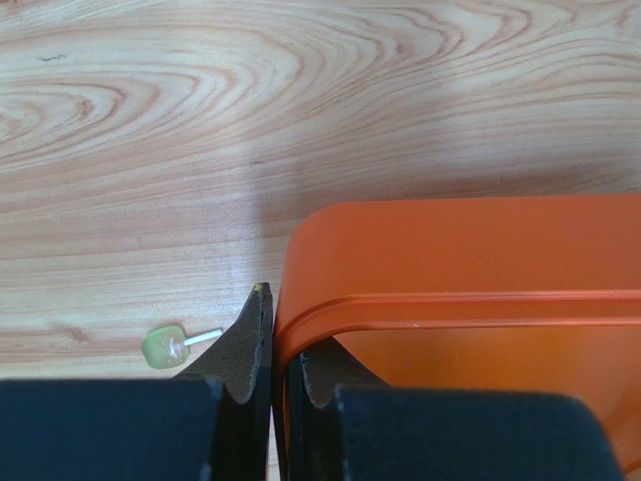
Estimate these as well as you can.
Q: Does the surface at (629, 294) appear deeper in the image than the surface at (88, 362)? Yes or no?
A: no
Q: Less than 0.05 m from the camera: is that where the surface at (187, 437) is? Yes or no?
A: yes
Q: distance from camera to the surface at (379, 64)? (in m)
A: 0.198 m
Q: How much distance separates the camera from the surface at (157, 373)? (in m)
A: 0.218 m
Q: Estimate the distance between the camera and the surface at (447, 431). (in m)
A: 0.032 m
